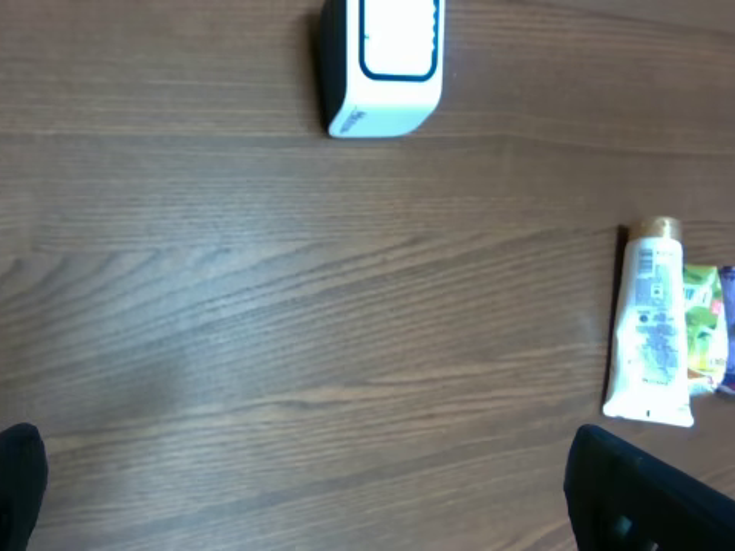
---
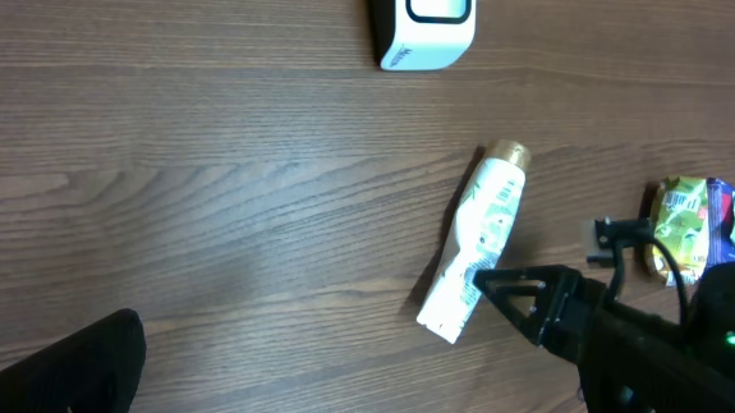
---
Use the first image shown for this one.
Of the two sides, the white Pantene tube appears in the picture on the right.
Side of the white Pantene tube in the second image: right.
